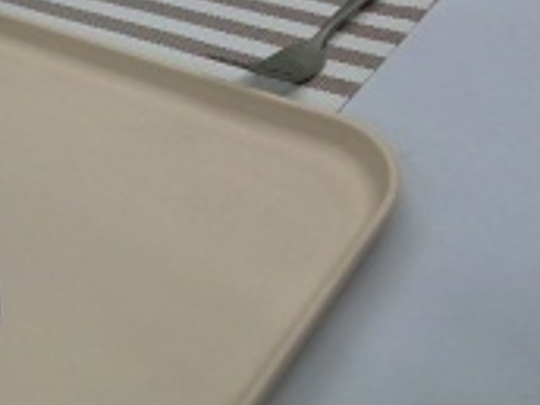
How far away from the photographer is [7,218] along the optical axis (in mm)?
219

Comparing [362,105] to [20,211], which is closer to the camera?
[20,211]

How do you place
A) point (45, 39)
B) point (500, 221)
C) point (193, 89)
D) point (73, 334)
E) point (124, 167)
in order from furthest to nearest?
point (45, 39), point (193, 89), point (124, 167), point (500, 221), point (73, 334)

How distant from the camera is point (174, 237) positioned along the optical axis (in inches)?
8.27

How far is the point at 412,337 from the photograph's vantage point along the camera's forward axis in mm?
184

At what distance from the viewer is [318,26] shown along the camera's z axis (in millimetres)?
305

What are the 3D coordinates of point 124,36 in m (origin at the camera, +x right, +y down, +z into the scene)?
(-0.068, -0.077, 0.307)

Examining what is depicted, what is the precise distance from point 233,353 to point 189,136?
94 mm

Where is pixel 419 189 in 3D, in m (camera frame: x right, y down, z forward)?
(0.048, -0.004, 0.224)

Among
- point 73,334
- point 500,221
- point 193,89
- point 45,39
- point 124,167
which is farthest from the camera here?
point 45,39

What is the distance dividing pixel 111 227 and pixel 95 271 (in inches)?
0.72

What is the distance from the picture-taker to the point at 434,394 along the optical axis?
6.75 inches

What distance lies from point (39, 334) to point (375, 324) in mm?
91

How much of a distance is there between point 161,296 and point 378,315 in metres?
0.06

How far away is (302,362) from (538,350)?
0.06m

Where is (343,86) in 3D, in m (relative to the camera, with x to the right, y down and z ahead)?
(0.029, -0.046, 0.269)

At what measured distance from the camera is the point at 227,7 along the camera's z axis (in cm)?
32.1

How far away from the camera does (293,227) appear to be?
0.21 m

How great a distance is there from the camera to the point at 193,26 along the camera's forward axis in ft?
1.02

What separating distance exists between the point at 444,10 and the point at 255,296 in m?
0.18

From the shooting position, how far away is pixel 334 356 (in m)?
0.18

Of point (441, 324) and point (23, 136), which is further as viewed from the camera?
point (23, 136)
